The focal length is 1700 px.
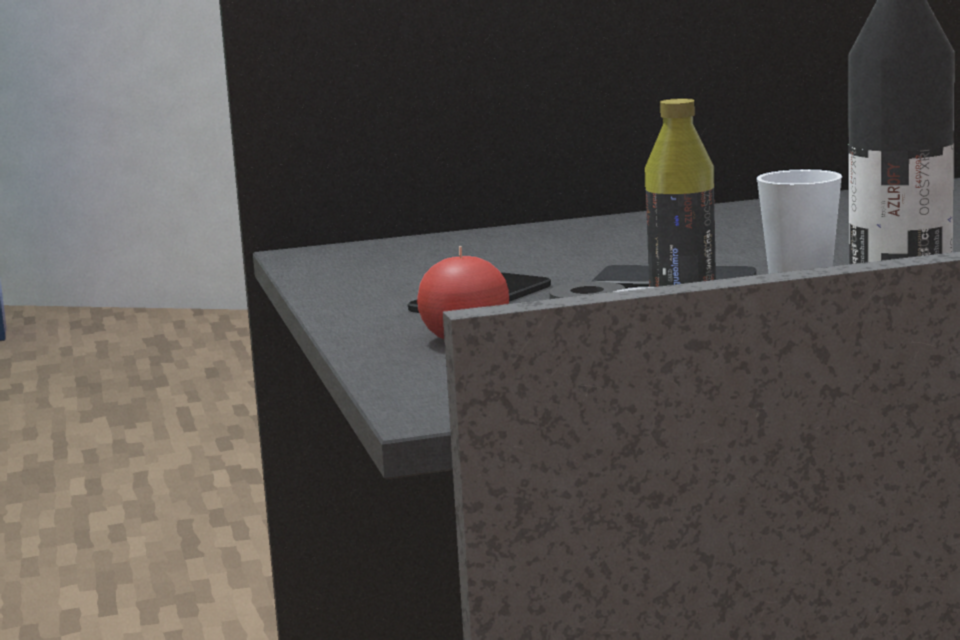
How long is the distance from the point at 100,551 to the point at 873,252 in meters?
1.975

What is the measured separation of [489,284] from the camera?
147.9cm

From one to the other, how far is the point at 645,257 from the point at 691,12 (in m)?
0.378

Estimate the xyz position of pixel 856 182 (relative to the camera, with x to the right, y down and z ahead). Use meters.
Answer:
(0.324, -0.118, 1.467)

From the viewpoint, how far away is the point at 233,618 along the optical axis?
2.759 metres

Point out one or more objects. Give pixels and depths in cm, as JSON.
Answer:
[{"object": "cup", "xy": [799, 218], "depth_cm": 154.9}]

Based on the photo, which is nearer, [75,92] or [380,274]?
[380,274]

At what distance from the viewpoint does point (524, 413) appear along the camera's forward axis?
37.22 inches

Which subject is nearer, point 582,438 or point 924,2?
point 582,438

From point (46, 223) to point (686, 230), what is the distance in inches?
148.70

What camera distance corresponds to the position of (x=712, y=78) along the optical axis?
2056mm

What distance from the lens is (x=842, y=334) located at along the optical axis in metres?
0.984

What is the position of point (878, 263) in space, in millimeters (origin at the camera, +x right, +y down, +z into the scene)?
(233, -33, 996)

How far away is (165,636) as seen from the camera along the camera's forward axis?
2.705 m

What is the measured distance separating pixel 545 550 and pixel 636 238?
983mm

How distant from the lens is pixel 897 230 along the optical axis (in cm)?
144.9

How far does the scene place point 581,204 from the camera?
2.050 meters

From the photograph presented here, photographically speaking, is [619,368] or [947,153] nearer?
[619,368]
